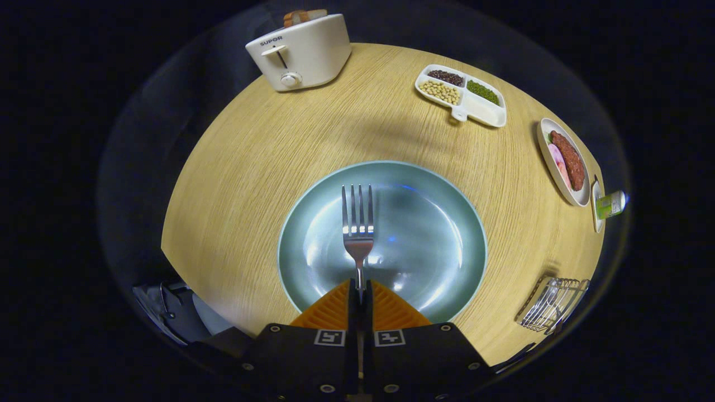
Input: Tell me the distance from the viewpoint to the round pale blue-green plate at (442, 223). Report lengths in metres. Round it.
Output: 0.19 m
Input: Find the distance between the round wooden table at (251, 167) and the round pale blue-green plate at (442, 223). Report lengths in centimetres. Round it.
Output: 28 cm
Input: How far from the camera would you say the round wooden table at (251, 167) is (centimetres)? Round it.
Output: 24 cm
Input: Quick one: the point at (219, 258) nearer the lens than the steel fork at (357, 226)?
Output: No
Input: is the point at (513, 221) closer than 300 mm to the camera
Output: Yes
